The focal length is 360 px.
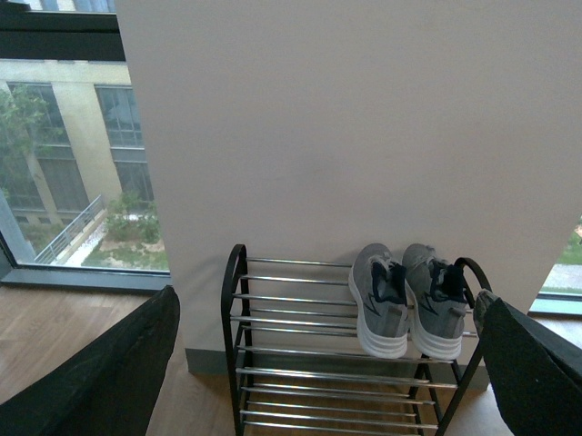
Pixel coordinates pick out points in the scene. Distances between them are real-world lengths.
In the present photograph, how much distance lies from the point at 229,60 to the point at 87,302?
1.030 m

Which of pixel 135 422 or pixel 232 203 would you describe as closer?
pixel 135 422

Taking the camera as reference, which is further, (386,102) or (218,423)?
(218,423)

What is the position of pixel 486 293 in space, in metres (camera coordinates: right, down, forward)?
(0.053, 0.019, 0.097)

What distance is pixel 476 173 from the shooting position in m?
0.646

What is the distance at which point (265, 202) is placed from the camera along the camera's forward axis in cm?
70.5

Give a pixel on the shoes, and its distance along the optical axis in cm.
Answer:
(381, 304), 56.8 cm

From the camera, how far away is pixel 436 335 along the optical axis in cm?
56.7

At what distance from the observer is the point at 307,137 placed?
0.636 m

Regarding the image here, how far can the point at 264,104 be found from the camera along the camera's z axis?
2.007ft

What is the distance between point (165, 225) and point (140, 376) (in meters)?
0.706

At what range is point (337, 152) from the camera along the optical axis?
25.37 inches

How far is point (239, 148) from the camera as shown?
654 millimetres

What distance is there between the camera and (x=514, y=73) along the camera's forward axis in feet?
1.853

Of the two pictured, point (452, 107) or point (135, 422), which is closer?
point (135, 422)

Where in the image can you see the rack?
[238, 345]

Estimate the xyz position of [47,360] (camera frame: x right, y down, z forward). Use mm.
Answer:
(-714, 402, 1056)

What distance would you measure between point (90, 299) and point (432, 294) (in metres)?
1.147

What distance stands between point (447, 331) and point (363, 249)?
22.2 centimetres
